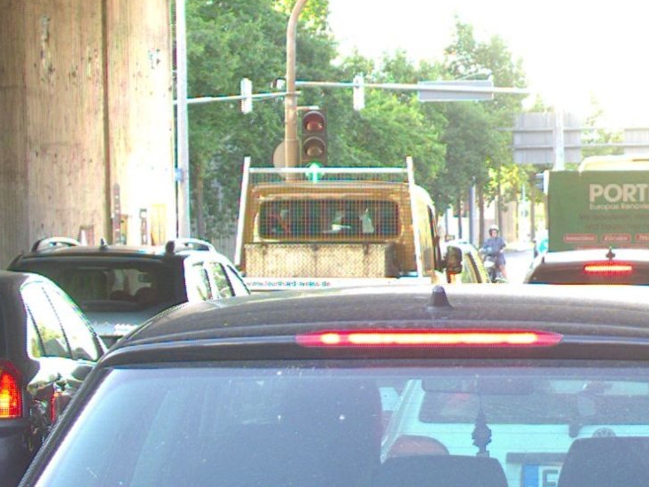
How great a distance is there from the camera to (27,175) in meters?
30.6

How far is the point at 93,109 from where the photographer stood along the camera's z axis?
108 feet

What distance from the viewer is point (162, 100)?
36274mm

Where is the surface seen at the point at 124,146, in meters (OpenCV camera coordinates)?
(-2.23, -1.07, 34.21)

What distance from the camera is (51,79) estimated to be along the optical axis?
3101 centimetres

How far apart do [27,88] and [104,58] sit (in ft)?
8.75

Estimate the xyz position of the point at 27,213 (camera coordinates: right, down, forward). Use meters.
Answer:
(-2.96, -0.30, 30.60)

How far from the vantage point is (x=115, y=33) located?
111ft

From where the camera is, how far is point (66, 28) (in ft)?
104

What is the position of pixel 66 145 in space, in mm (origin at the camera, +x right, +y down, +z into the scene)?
(-2644, -1002, 31487)

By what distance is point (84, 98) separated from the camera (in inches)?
1275

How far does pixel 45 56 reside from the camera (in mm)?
30829

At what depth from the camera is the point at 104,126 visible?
109ft
